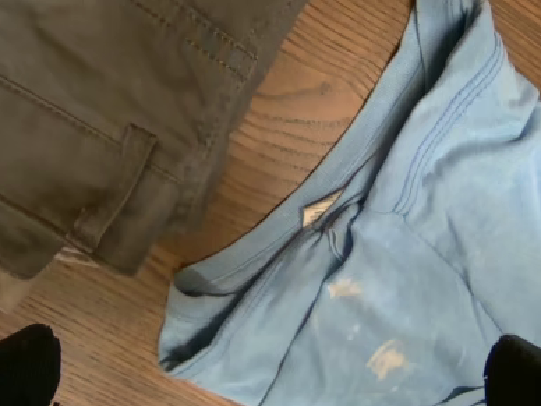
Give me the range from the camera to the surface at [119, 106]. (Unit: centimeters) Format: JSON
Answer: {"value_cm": 16}
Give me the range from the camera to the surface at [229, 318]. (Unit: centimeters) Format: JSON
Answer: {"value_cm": 25}
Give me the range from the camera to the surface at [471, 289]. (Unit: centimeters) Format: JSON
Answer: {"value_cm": 27}
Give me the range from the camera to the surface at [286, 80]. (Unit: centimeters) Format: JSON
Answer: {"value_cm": 24}
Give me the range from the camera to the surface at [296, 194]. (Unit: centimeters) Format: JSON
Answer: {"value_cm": 25}
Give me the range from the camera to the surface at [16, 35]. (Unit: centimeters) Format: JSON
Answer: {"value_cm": 15}
